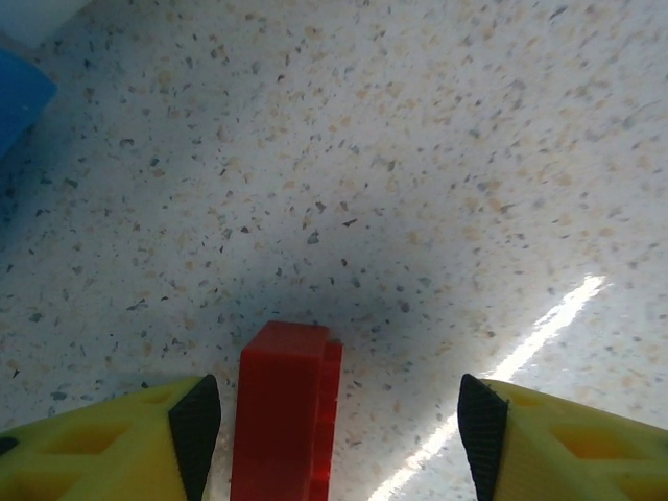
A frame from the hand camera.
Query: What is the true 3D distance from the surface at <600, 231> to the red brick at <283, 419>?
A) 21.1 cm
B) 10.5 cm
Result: B
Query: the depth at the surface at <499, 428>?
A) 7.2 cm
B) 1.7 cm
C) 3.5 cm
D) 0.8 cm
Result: A
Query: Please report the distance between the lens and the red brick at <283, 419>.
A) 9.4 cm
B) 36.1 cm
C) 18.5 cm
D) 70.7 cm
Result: A
